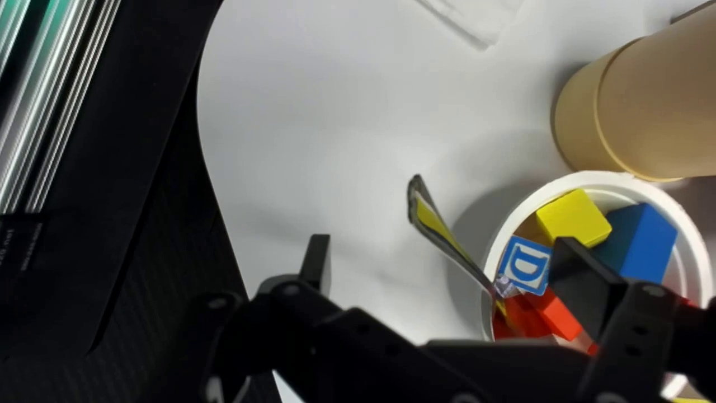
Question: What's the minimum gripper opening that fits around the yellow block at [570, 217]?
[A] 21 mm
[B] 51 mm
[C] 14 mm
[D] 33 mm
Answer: [D] 33 mm

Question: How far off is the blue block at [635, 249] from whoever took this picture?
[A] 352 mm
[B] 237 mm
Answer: [B] 237 mm

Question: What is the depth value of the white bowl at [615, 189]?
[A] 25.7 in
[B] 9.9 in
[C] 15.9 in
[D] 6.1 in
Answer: [B] 9.9 in

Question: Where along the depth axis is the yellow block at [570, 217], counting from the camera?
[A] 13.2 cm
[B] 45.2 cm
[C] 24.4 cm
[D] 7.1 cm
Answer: [C] 24.4 cm

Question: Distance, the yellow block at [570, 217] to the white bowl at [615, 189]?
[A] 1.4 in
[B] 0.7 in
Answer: [A] 1.4 in

